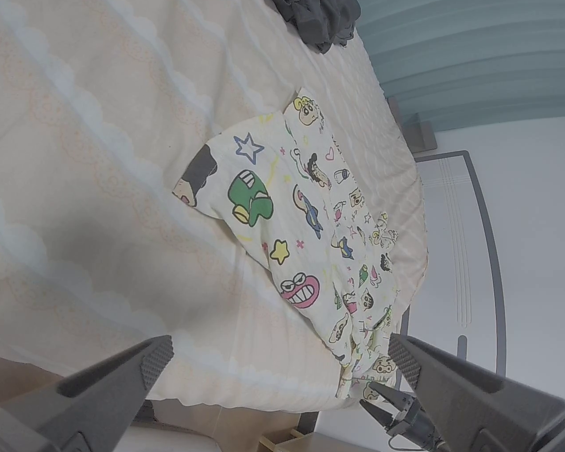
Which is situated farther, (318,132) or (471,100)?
(471,100)

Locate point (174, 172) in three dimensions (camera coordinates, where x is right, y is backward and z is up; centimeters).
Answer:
(-7.5, -14.7, 3.7)

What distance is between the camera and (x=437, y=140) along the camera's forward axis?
1.459 m

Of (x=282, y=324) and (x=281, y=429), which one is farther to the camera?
(x=281, y=429)

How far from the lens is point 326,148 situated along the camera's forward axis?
329 mm

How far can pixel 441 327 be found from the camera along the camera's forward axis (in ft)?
2.688

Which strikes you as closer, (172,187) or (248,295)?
(172,187)

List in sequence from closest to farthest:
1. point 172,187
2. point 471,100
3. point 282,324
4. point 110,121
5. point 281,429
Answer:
point 110,121 → point 172,187 → point 282,324 → point 281,429 → point 471,100

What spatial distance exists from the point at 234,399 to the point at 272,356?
0.197ft

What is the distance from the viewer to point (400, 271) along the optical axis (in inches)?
27.48

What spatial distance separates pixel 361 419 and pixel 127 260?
3.850ft

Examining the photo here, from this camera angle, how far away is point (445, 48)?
998 millimetres

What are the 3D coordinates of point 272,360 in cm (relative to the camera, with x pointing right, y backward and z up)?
(-1.0, -21.4, -13.8)

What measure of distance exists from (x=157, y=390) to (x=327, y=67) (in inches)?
22.75

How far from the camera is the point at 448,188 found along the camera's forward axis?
3.877ft

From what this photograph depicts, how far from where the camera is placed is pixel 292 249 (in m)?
0.206

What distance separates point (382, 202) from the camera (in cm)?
64.3

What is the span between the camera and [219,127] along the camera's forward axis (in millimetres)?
186

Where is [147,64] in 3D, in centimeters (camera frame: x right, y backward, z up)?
(-9.7, -12.9, 11.7)

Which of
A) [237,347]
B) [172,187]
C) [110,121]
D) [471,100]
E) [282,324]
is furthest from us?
[471,100]

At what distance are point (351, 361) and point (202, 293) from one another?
1.068 feet

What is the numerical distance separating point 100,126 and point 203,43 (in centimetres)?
13.3

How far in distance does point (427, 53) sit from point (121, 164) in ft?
5.723
